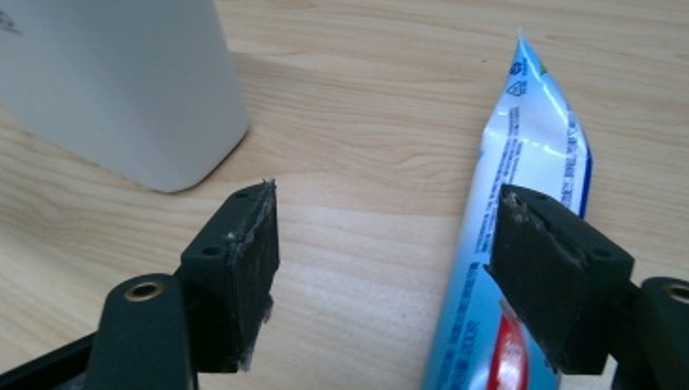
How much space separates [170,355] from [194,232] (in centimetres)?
14.9

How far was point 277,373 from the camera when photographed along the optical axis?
0.497ft

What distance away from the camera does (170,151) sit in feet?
0.618

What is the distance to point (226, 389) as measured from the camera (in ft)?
0.491

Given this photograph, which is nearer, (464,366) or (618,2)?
(464,366)

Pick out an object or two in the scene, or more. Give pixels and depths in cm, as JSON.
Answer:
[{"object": "tube", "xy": [533, 159], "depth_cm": 16.7}]

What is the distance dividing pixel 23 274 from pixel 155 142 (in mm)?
88

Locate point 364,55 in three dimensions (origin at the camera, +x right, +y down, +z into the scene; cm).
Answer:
(1.3, -9.2, 27.2)

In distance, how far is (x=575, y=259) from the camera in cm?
7.1

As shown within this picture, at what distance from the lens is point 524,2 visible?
0.298 meters

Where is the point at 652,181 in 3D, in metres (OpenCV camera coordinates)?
(0.146, -0.006, 0.189)

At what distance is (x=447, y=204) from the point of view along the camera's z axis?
0.192m

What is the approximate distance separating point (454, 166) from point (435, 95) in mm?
57

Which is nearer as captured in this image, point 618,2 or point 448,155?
point 448,155

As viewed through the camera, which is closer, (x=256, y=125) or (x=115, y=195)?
(x=115, y=195)

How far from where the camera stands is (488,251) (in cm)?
14.0

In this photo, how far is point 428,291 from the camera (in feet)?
0.545

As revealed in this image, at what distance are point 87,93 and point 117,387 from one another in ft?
0.472
